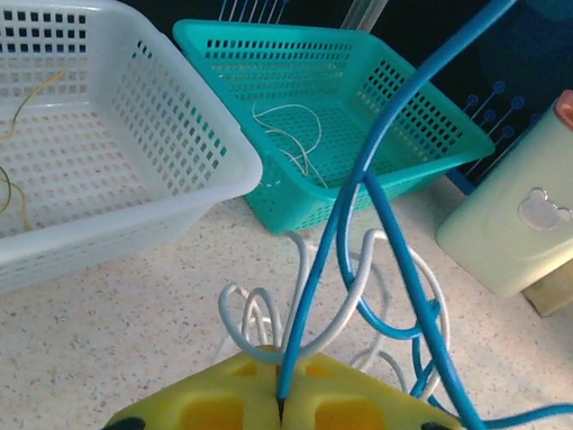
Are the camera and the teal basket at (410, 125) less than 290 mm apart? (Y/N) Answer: N
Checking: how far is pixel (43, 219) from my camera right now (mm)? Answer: 347 mm
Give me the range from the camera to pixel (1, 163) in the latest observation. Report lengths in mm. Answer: 365 mm
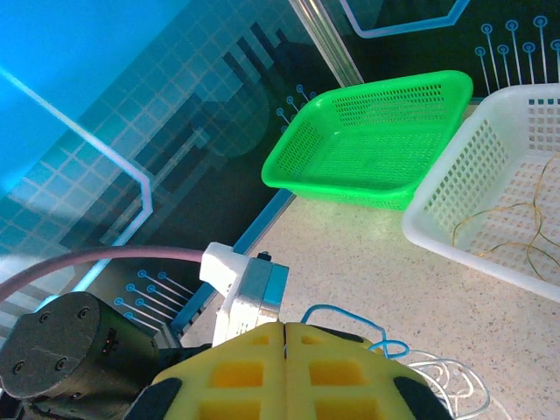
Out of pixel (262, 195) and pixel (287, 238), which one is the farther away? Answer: Pixel (262, 195)
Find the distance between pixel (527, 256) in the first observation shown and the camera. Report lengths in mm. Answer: 488 mm
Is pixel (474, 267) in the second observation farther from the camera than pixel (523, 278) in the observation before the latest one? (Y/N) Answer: N
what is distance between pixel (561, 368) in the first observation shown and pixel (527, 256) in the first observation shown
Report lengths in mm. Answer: 132 mm
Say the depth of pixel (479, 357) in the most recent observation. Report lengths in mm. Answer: 392 mm
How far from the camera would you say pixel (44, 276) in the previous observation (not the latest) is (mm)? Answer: 305 mm
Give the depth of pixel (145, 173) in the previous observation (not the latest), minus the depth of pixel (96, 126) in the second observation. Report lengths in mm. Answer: -174 mm
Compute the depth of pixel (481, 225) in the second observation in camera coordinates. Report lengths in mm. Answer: 473 mm
